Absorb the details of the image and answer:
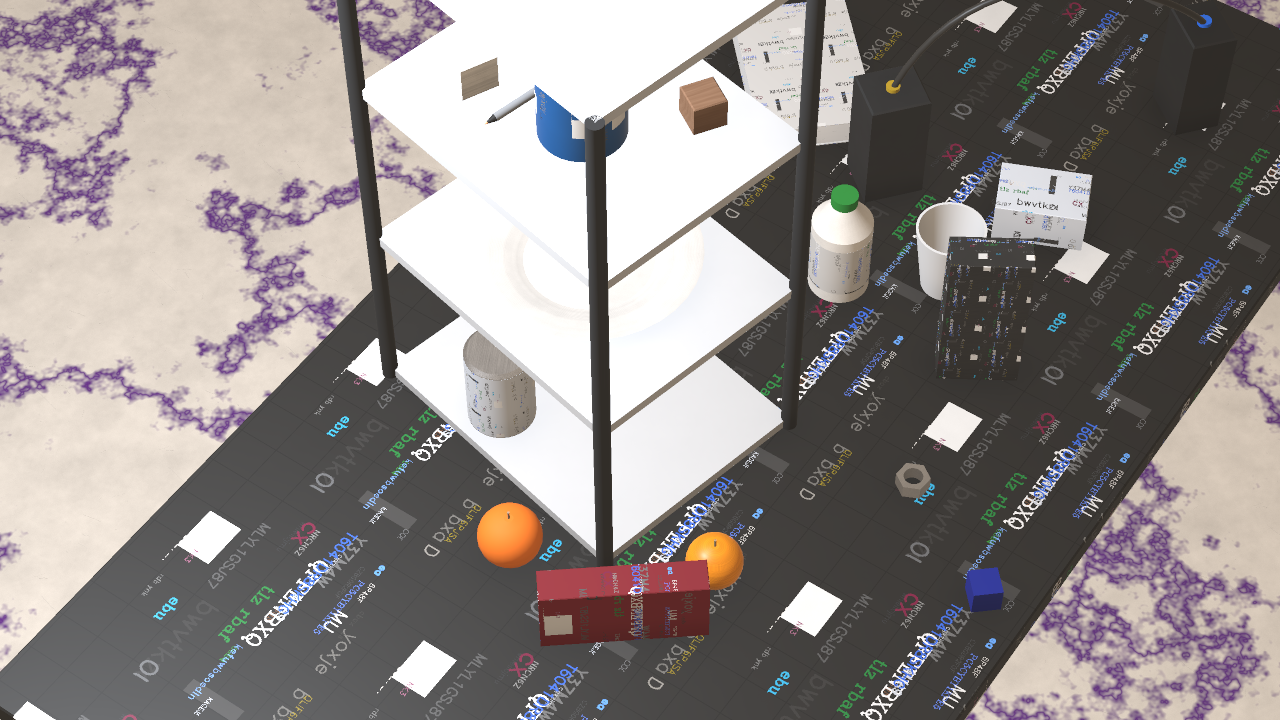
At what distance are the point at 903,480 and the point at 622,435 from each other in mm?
304

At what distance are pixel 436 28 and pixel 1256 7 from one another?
4.291 ft

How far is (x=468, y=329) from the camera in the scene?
3079 millimetres

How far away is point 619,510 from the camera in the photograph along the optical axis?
2928 mm

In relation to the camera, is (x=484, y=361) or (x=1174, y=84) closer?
(x=484, y=361)

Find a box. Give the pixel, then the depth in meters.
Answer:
(1042, 205), 3.134 meters

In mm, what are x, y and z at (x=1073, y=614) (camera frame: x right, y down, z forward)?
(582, 342, 3735)

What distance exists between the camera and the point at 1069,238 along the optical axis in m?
3.149

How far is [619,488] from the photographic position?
2.945 meters

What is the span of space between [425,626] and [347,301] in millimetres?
1289

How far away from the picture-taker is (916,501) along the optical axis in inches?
116.08

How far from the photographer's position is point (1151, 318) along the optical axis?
3101 mm

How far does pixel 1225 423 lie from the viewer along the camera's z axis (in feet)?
12.899

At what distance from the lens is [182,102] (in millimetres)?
4321

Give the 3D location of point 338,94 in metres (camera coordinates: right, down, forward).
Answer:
(-0.469, -0.413, 4.331)

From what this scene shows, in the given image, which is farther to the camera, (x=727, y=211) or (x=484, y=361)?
(x=727, y=211)

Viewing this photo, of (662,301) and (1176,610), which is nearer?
(662,301)

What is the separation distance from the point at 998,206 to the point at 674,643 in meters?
0.660
